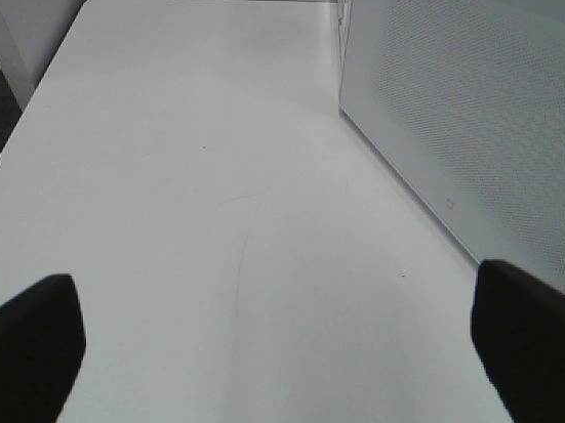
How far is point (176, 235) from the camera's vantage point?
0.44 meters

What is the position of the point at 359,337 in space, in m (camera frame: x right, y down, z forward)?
(0.057, 0.094, 0.380)

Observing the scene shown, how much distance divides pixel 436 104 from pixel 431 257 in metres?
0.13

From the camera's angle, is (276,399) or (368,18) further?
(368,18)

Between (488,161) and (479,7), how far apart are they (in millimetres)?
105

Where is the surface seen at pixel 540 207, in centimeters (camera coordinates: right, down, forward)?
(16.8, -0.3, 33.3)

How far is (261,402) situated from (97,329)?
0.13 m

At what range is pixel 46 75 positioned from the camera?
58.2 centimetres

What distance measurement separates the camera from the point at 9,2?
520 millimetres

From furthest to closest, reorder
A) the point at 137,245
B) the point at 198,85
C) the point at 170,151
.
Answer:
the point at 198,85 → the point at 170,151 → the point at 137,245

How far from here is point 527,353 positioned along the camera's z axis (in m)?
0.10

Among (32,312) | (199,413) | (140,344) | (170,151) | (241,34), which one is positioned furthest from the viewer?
(241,34)

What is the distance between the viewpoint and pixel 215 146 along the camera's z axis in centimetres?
51.0

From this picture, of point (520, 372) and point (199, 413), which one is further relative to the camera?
point (199, 413)

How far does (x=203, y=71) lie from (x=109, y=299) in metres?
0.31

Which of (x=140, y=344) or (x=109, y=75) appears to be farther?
(x=109, y=75)

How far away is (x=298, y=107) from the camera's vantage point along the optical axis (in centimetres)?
55.3

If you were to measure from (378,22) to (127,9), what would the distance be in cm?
40.2

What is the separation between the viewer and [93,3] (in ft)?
2.25

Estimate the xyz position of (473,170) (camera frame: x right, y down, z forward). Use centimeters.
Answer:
(14.3, -3.1, 38.1)

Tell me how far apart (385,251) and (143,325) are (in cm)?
20.4

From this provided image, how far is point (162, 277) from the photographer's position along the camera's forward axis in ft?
1.35

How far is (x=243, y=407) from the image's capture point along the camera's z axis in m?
0.35
